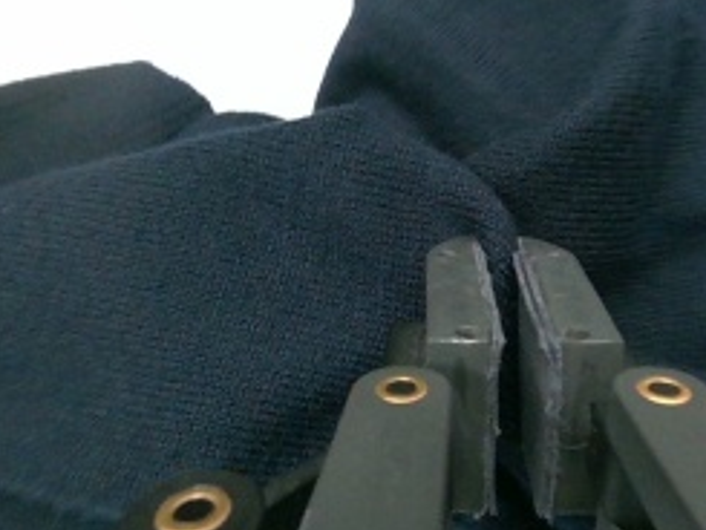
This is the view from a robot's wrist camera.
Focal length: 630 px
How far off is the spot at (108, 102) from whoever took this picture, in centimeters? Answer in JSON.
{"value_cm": 18.6}
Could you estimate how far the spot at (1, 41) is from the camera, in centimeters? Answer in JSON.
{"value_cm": 27.0}
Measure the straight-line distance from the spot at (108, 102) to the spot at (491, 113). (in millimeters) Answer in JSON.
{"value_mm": 112}
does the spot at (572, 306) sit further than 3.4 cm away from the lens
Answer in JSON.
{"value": true}
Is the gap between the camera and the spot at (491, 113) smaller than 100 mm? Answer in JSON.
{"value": false}
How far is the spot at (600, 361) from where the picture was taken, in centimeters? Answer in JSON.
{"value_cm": 7.4}
